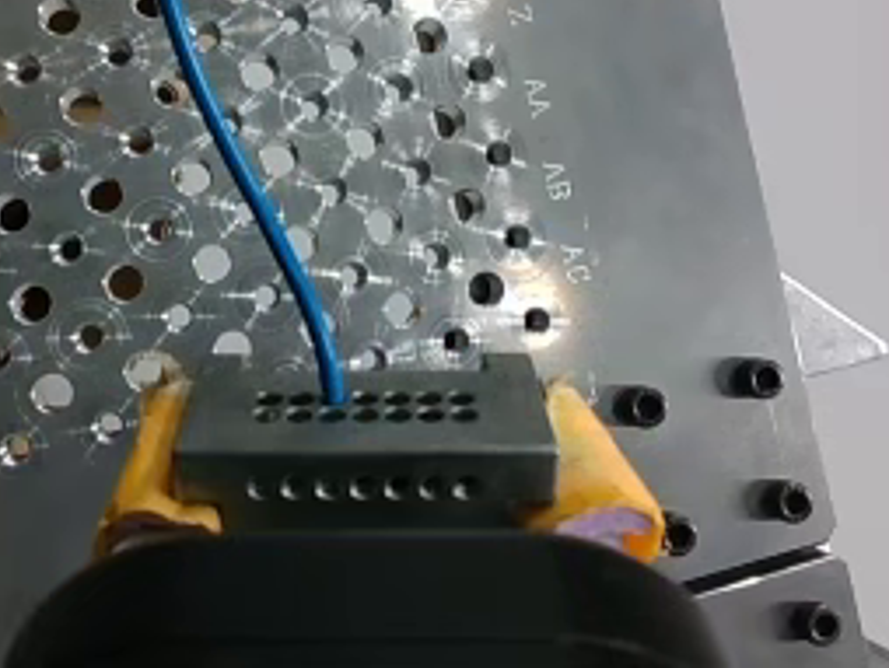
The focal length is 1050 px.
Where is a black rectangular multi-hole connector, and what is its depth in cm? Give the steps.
Position in the image: (428, 456)
Edges: (179, 445), (550, 439)
Size in the image = sqrt((550 - 179)**2 + (445 - 439)**2) = 371 px
Actual size ~ 4.0 cm
Depth = focal length * actual size / size in the image = 1050 * 4.0 / 371 = 11.3 cm
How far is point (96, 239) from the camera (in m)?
0.23
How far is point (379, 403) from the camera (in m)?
0.12
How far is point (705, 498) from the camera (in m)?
0.25
